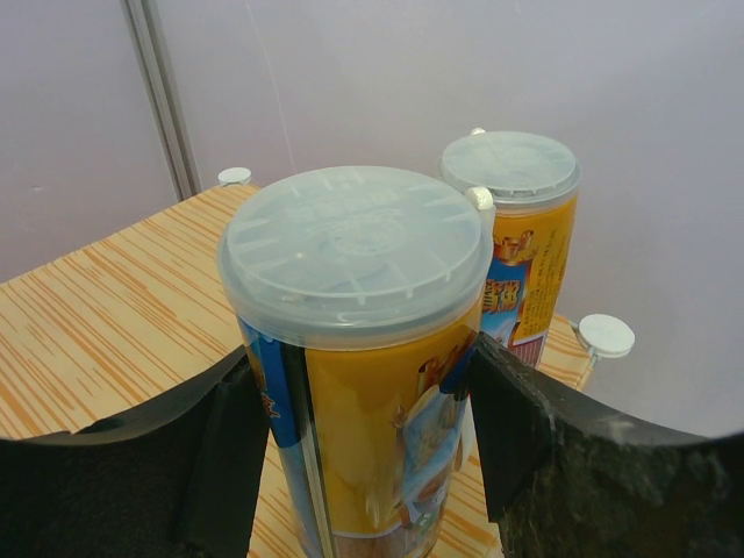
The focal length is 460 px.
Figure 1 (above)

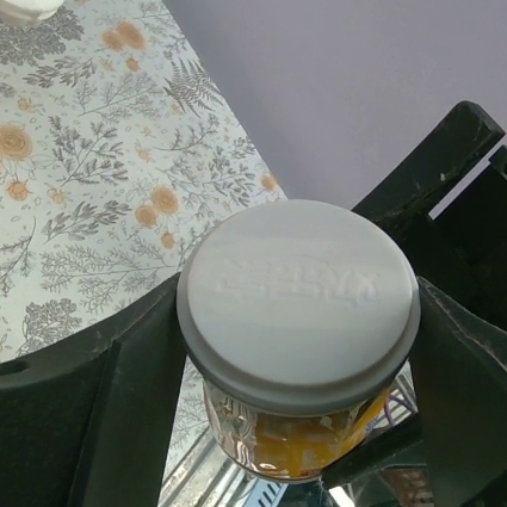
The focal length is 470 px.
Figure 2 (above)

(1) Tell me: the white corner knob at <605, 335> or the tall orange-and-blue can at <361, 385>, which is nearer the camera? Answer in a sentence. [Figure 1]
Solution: Between the white corner knob at <605, 335> and the tall orange-and-blue can at <361, 385>, the one that comes first in depth is the tall orange-and-blue can.
